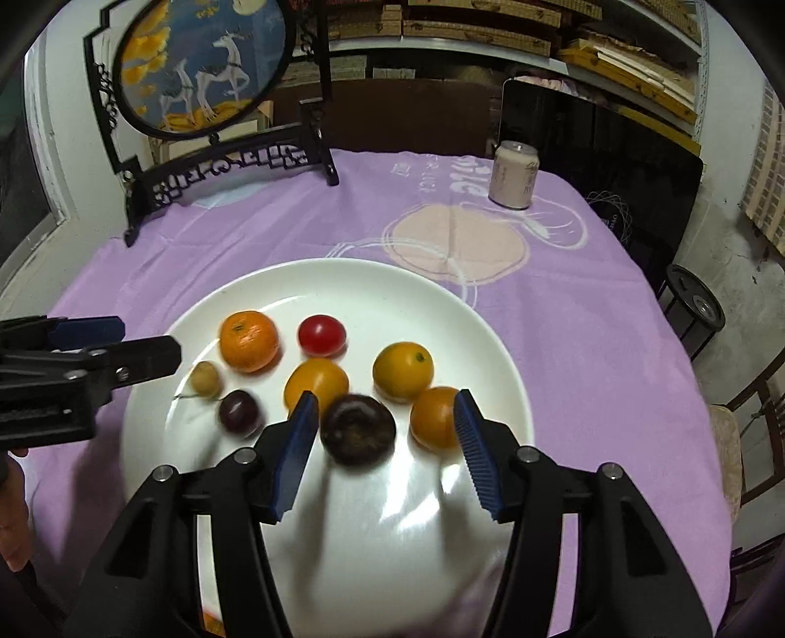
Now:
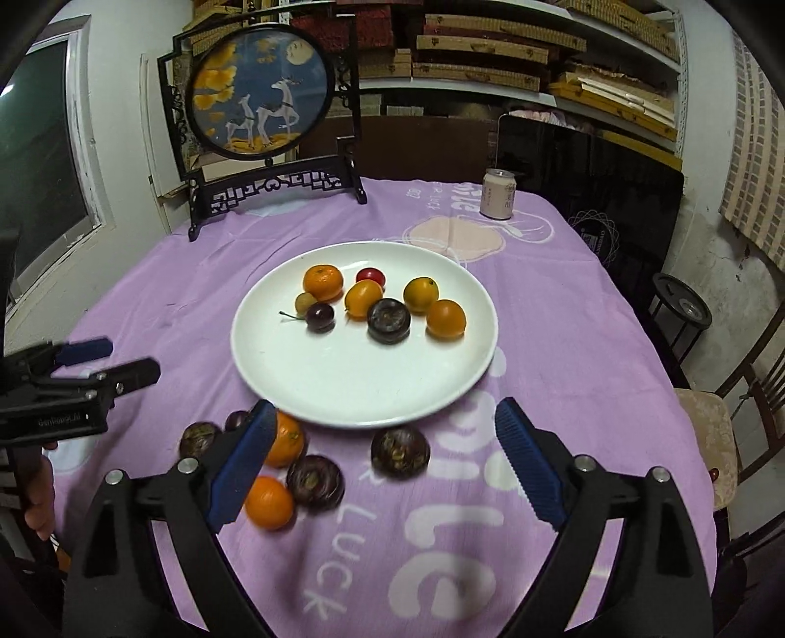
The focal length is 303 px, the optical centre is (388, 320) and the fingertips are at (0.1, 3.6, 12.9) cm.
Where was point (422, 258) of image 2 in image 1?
[406, 289]
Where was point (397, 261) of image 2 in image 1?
[367, 292]
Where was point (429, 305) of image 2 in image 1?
[416, 396]
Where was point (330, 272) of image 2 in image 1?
[255, 329]
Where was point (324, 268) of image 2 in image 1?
[246, 321]
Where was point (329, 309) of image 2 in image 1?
[252, 405]
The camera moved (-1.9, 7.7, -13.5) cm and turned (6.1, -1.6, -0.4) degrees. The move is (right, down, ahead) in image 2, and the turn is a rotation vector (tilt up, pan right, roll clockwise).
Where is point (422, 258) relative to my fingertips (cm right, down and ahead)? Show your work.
In image 1: (406, 289)
Lens distortion: small
Without the rotation = (406, 289) rotated by (-6.1, 1.6, 0.4) degrees = (415, 321)
Parallax in y = 321 - 258 = 63 px
Pixels from centre = 321 - 320 = 1 px
Depth = (focal length × move down - pixels from centre × move ahead) / parallax = (303 × 7.7 - 1 × (-13.5)) / 63 = (2333.1 - (-13.5)) / 63 = 2346.6 / 63 = 37.2 cm
Right of the camera = (x - centre x) × depth / focal length = (422 - 388) × 37.2 / 303 = 4.2 cm
Down from the camera = (y - centre y) × depth / focal length = (258 - 320) × 37.2 / 303 = -7.6 cm
From the fingertips = (right, down, depth) - fingertips = (4.2, -7.6, 37.2) - (0.1, 3.6, 12.9) = (4.1, -11.2, 24.3) cm
Between the fingers? no
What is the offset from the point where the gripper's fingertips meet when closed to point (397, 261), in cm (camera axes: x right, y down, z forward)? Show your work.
In image 1: (367, 292)
Lens distortion: small
Without the rotation = (367, 292) rotated by (-6.1, 1.6, 0.4) degrees = (376, 324)
Parallax in y = 324 - 261 = 63 px
Pixels from centre = 324 - 320 = 4 px
Depth = (focal length × move down - pixels from centre × move ahead) / parallax = (303 × 7.7 - 4 × (-13.5)) / 63 = (2333.1 - (-54)) / 63 = 2387.1 / 63 = 37.9 cm
Right of the camera = (x - centre x) × depth / focal length = (397 - 388) × 37.9 / 303 = 1.1 cm
Down from the camera = (y - centre y) × depth / focal length = (261 - 320) × 37.9 / 303 = -7.4 cm
From the fingertips = (right, down, depth) - fingertips = (1.1, -7.4, 37.9) - (0.1, 3.6, 12.9) = (1.0, -11.0, 25.0) cm
Between the fingers? no
